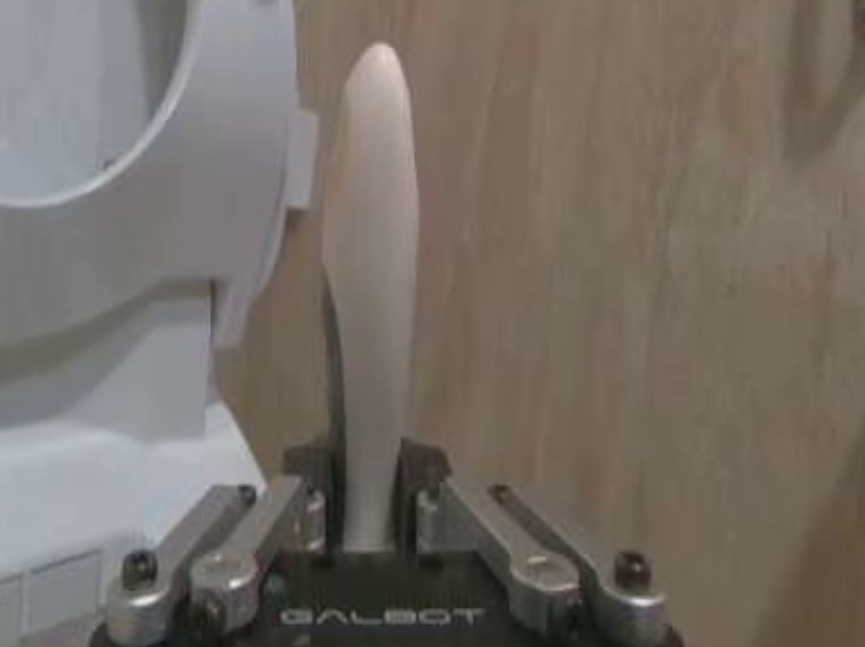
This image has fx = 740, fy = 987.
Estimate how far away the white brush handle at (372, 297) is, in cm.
18.0
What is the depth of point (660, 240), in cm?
64.1
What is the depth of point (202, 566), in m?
0.130
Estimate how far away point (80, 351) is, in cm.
44.0
